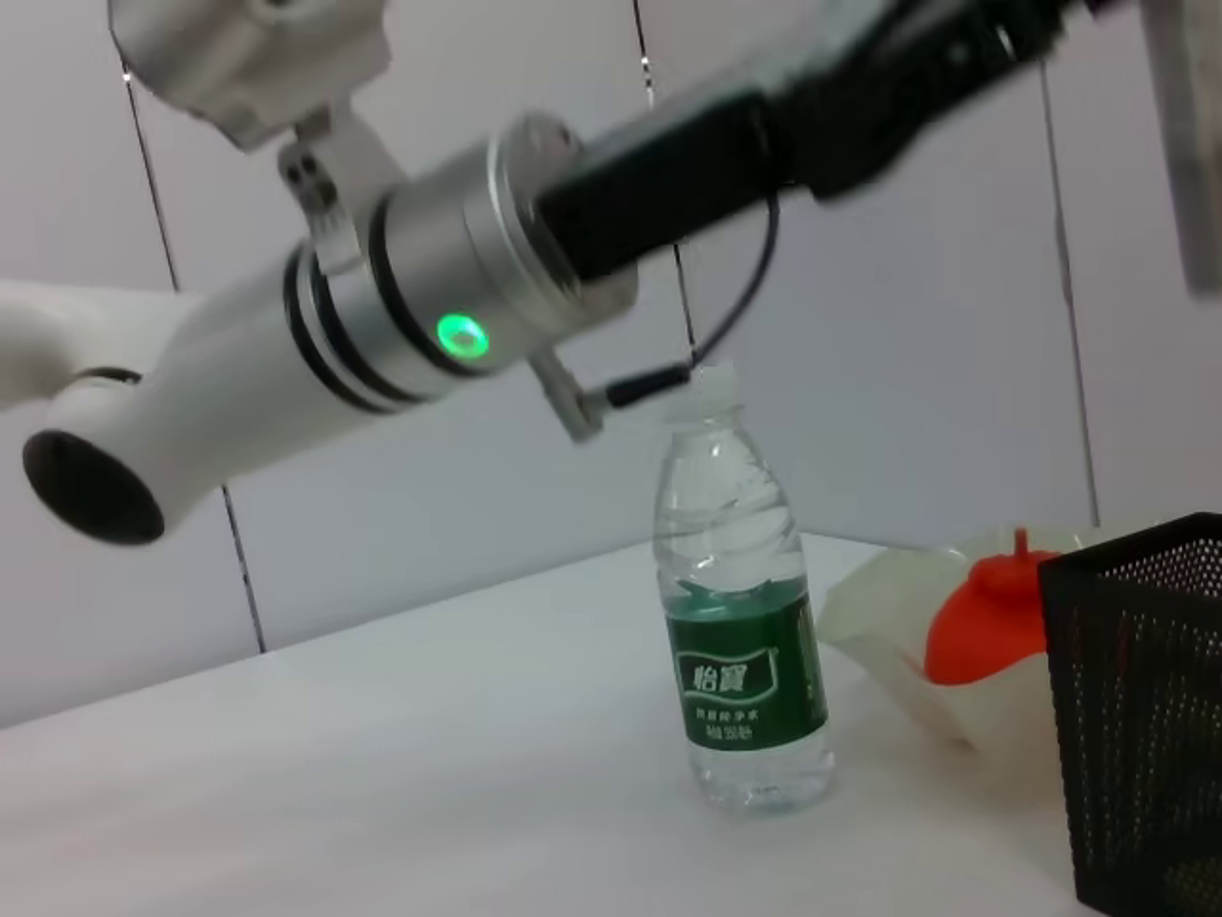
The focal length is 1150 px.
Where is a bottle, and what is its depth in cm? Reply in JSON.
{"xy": [743, 633], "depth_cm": 44.2}
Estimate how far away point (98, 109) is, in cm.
81.2
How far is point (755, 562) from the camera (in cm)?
44.3
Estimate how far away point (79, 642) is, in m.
0.818
